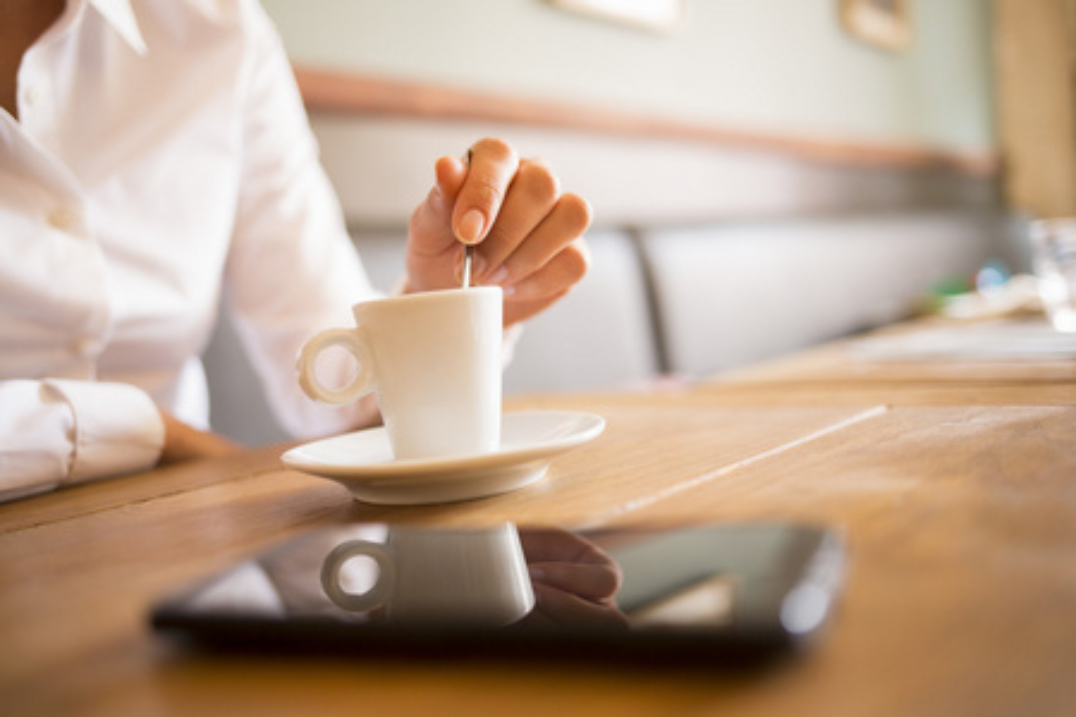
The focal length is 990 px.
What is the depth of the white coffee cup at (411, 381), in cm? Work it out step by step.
Edge pixels: (297, 369), (503, 369)
Actual span ~ 10.2 cm
Span in pixels = 503 - 297 = 206 px
Distance from the camera = focal length * actual span / span in pixels = 990 * 10.2 / 206 = 49.0 cm
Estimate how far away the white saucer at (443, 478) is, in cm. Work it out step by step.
Edge pixels: (283, 460), (606, 425)
Actual span ~ 14.5 cm
Span in pixels = sqrt((606 - 283)**2 + (460 - 425)**2) = 325 px
Distance from the camera = focal length * actual span / span in pixels = 990 * 14.5 / 325 = 44.2 cm
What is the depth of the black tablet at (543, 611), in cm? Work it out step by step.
Edge pixels: (158, 602), (836, 598)
Actual span ~ 17.8 cm
Span in pixels = sqrt((836 - 158)**2 + (602 - 598)**2) = 678 px
Distance from the camera = focal length * actual span / span in pixels = 990 * 17.8 / 678 = 26.0 cm
